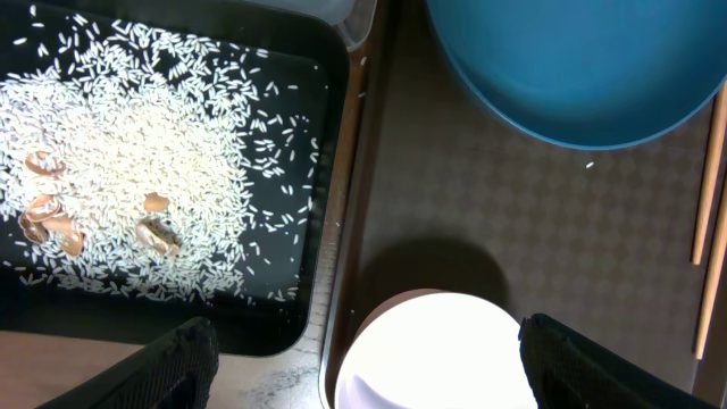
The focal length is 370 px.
Find the distance between the white bowl at (423, 355) and the camera.
[1] 5.2 centimeters [2] 11.5 centimeters [3] 55.8 centimeters [4] 25.4 centimeters
=> 4
How far would I have to move to get from the spot at (224, 27) to the white bowl at (423, 355) in a straight line?
[1] 24.4 centimeters [2] 53.0 centimeters
=> 1
How far are the spot at (208, 257) and the spot at (534, 263) from each other?
[1] 22.1 centimeters [2] 39.8 centimeters [3] 12.2 centimeters
=> 1
From where the camera stands, is the spot at (224, 27) or the spot at (534, 263) closer?
[1] the spot at (534, 263) [2] the spot at (224, 27)
=> 2
the spot at (208, 257) further than 10 centimeters from cam
[1] Yes [2] No
=> 1
When you look at this picture and think about how far things are from the camera, which would you say is nearer, the spot at (273, 167) or the spot at (666, 302)?
[1] the spot at (273, 167) [2] the spot at (666, 302)
=> 1
